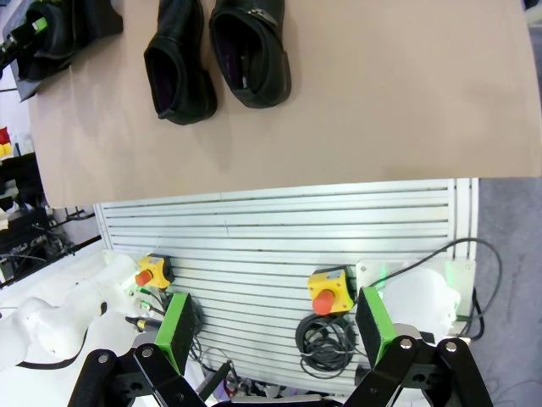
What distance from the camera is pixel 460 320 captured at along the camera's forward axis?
508 mm

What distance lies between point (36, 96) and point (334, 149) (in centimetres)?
87.0

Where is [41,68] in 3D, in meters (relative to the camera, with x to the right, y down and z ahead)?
(-0.478, -0.294, 0.461)

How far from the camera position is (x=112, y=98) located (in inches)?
21.92

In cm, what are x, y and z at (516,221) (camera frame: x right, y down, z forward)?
(105.2, 5.1, 102.5)

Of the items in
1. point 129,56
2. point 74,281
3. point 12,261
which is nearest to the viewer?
point 129,56

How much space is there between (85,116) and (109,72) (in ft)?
0.454

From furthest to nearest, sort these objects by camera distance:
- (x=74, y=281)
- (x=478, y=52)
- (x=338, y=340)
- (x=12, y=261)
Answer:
(x=12, y=261), (x=74, y=281), (x=338, y=340), (x=478, y=52)

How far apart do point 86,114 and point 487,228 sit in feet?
4.816

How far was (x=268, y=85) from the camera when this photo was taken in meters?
0.349

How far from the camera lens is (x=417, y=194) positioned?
1.689ft

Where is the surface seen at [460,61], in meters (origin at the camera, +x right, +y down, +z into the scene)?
(0.243, -0.190, 0.311)

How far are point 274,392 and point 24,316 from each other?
73.8 centimetres

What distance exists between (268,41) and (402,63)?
0.575ft

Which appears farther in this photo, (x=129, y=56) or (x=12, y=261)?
(x=12, y=261)

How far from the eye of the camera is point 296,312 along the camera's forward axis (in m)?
0.706

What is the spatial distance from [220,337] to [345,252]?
47.7 centimetres

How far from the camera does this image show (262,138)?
0.456 metres

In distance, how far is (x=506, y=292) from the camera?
1116mm

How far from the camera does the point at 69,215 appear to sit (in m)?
2.167

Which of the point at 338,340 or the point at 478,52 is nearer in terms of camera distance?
the point at 478,52

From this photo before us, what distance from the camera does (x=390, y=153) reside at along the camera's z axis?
0.388 metres

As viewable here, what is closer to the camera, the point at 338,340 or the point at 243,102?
the point at 243,102
